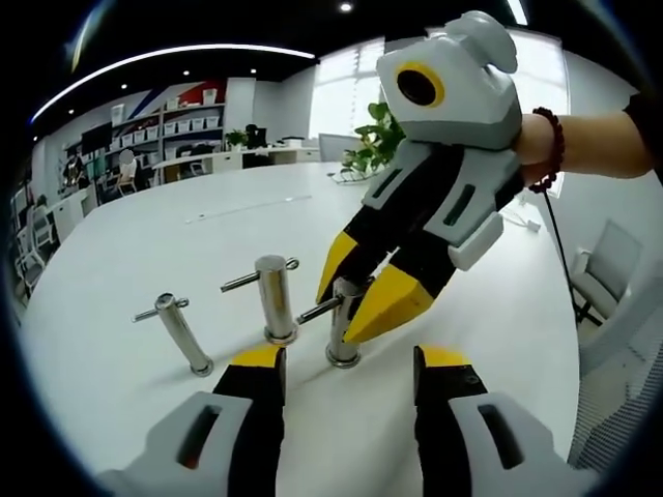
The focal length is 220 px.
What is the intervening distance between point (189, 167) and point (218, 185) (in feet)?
13.093

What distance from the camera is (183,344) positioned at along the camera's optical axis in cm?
9.6

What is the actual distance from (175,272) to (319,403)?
0.217 metres

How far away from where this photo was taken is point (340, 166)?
1109mm

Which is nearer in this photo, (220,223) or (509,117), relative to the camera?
(509,117)

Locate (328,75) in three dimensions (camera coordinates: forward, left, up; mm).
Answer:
(3252, 314, 3469)

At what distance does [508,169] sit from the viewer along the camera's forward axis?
81mm

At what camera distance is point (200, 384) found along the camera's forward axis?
0.340 ft

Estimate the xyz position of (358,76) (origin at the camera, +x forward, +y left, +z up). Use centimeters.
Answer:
(277.7, -23.2, 293.1)

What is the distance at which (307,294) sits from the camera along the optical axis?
7.99 inches

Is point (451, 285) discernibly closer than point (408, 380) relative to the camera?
No

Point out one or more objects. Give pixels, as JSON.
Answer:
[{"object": "cotter pin", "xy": [317, 311]}]

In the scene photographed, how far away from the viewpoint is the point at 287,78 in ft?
13.762

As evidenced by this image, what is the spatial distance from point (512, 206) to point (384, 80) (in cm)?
109.7

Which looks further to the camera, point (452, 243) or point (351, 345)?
point (351, 345)

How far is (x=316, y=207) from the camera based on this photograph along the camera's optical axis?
432 mm

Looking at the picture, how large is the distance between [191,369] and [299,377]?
0.081 meters

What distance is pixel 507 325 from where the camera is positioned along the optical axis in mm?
175
